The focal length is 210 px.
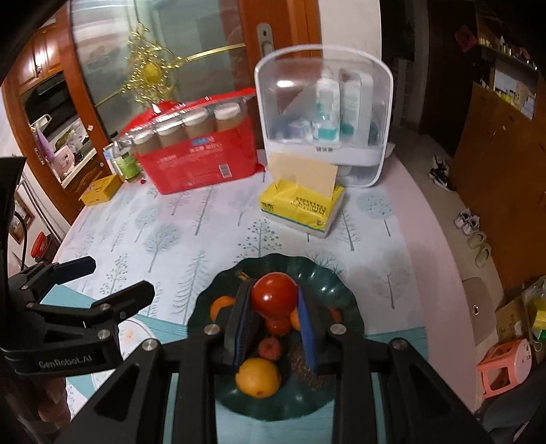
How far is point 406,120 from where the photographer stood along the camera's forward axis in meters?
2.16

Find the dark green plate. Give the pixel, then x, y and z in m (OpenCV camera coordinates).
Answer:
(327,273), at (0.077, 0.055, 0.289)

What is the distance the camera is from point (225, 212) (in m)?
0.43

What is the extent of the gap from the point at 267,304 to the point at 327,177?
0.31 meters

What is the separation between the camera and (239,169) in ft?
1.54

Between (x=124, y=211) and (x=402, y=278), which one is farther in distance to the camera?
(x=124, y=211)

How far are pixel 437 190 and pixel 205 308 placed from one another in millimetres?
1957

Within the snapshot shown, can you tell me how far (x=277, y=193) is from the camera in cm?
35.6

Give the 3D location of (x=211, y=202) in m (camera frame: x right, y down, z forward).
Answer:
(-0.141, -0.075, 0.456)

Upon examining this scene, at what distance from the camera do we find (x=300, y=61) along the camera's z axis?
12.14 inches

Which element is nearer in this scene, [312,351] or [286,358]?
[312,351]

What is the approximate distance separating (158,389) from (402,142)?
2.64 metres

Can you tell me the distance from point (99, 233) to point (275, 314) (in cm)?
62.1

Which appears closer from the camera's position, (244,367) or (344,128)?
(244,367)

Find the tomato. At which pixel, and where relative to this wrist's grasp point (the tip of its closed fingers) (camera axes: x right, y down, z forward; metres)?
(274, 295), offset (-0.001, -0.005, -0.024)

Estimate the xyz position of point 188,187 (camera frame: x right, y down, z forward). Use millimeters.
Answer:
(-216, -121, 490)

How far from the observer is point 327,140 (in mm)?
352

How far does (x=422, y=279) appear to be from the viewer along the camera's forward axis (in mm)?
279

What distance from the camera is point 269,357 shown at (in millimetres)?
216
